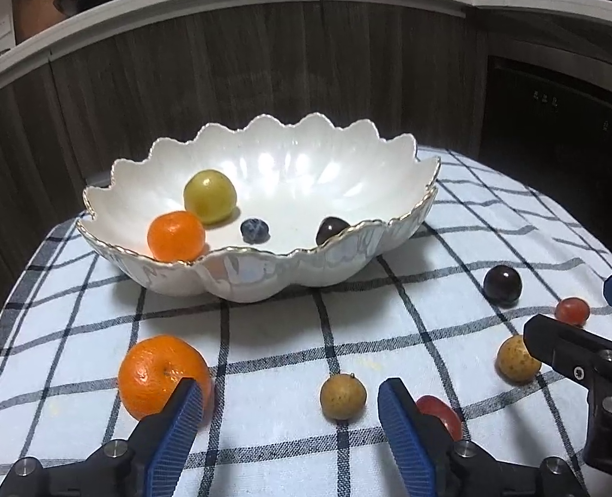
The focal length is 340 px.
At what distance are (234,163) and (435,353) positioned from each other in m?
0.289

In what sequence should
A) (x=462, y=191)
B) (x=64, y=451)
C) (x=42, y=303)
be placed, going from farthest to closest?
(x=462, y=191) → (x=42, y=303) → (x=64, y=451)

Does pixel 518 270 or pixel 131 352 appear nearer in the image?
pixel 131 352

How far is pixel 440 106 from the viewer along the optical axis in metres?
0.737

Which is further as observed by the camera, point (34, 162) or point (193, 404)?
point (34, 162)

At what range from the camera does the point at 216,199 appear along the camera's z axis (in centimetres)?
27.3

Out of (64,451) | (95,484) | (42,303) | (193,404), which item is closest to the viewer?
(95,484)

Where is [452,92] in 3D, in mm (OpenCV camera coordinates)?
(362, -400, 717)

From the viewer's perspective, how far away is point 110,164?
66.1cm

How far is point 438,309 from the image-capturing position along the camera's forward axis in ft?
0.662

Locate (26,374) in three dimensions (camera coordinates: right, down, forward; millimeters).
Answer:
(-193, 79, 159)

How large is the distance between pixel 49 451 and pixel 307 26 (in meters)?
0.760

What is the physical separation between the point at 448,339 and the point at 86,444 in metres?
0.214

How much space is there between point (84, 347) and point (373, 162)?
11.52 inches

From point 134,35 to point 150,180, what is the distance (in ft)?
1.556

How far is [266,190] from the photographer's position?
1.137 ft

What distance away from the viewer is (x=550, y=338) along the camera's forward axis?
100mm

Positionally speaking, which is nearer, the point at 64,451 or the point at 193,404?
the point at 193,404

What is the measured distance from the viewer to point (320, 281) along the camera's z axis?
18.7 centimetres

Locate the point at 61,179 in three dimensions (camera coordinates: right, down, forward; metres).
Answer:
(-0.580, -0.192, 0.640)

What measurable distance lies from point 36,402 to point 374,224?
22.6 cm

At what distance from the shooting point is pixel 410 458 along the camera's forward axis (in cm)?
7.5

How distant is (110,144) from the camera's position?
63.7 centimetres
